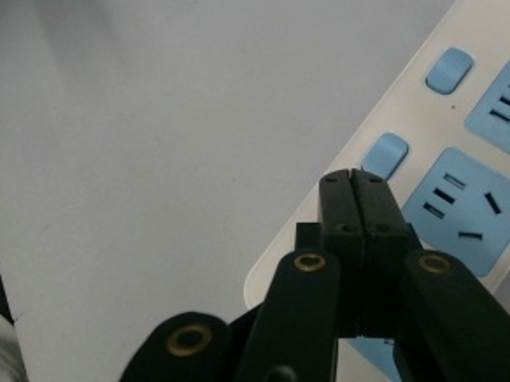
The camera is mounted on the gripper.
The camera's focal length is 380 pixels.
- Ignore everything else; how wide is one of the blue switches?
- 1.1 cm
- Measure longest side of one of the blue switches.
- 1.8 cm
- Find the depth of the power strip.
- 13.4 cm
